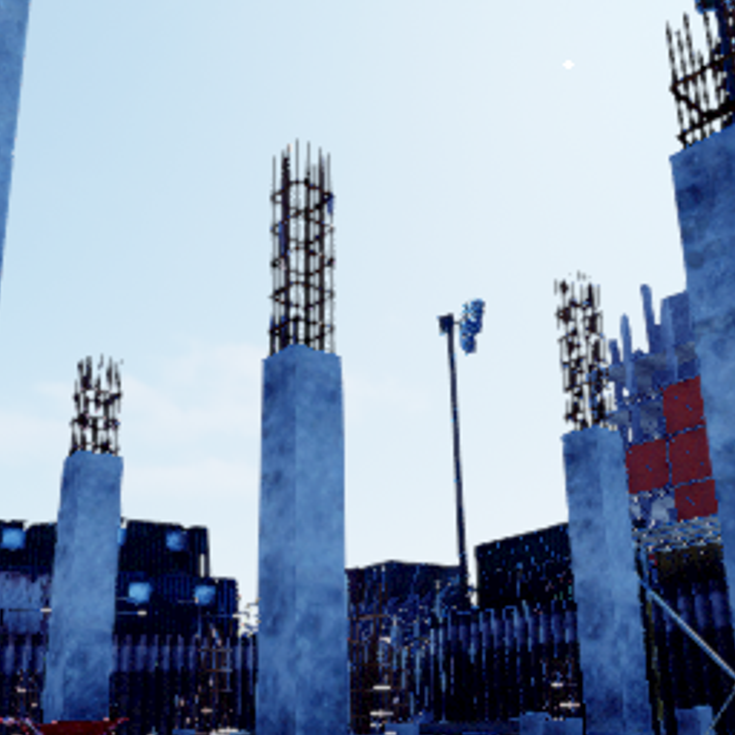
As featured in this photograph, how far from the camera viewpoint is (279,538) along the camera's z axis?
29.2 feet

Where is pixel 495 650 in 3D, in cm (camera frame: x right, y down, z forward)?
(422, 921, 2892)

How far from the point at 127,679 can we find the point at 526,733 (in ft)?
49.9

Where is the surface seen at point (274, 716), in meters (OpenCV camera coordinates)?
(-0.82, 3.23, 8.40)

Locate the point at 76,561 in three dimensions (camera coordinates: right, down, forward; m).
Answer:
(-3.80, 2.63, 12.52)

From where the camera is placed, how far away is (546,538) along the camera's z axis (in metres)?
29.9

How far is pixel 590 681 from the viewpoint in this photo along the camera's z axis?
11582 mm

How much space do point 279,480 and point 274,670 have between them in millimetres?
1794

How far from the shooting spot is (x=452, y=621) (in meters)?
30.8

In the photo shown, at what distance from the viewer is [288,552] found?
28.7ft

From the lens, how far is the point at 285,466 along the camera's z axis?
9.09 metres

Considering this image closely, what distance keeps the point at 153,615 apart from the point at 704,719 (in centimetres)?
2279

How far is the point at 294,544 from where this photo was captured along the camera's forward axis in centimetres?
871

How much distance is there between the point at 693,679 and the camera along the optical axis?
23380 millimetres

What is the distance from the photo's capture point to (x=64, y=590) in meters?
12.5
